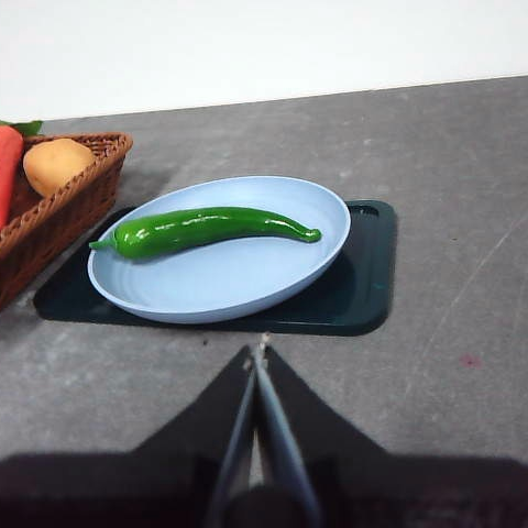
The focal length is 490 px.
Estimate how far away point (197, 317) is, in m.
0.308
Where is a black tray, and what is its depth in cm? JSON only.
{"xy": [347, 303], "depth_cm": 32.1}
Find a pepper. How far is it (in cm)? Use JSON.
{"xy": [155, 235], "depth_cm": 38.4}
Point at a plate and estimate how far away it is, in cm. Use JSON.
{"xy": [229, 279], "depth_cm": 36.4}
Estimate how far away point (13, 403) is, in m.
0.303
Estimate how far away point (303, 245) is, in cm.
38.3
